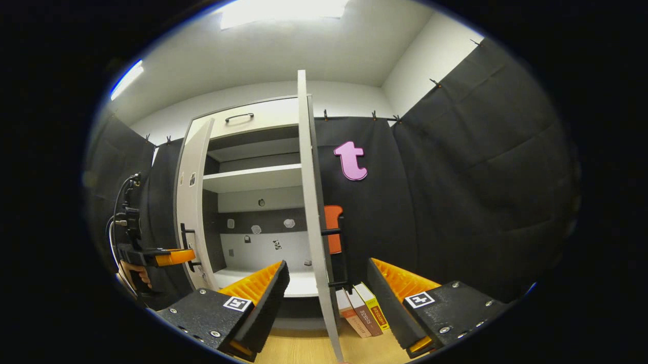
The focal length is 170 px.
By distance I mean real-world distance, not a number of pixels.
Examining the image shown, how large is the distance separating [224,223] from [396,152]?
115.6 cm

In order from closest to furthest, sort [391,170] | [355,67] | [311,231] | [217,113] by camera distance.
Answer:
[311,231] < [217,113] < [391,170] < [355,67]

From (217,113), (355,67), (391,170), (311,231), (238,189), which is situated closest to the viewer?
(311,231)

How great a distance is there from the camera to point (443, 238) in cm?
67.9

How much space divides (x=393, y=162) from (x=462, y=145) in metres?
0.502

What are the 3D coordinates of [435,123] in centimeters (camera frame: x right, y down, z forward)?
(62.2, -38.1, 71.5)

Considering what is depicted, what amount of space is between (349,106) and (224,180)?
60.79 inches

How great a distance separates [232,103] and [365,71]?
164.3 cm

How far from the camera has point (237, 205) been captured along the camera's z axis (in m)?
0.733

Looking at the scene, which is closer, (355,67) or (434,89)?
(434,89)

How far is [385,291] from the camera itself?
0.083 metres

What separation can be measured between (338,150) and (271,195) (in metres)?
0.510

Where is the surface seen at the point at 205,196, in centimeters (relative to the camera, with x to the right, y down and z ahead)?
(-54.4, 6.9, 61.1)

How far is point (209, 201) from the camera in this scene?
0.636 m

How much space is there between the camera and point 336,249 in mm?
784

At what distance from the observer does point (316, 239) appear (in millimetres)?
188

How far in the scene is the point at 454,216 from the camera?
63.0 centimetres

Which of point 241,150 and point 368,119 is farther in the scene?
point 368,119

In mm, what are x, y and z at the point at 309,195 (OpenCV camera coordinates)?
(-17, 18, 202)

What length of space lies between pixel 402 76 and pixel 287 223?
2008mm

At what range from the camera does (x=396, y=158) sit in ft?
3.355

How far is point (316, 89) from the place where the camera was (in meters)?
1.638

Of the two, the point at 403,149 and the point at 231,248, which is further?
the point at 403,149
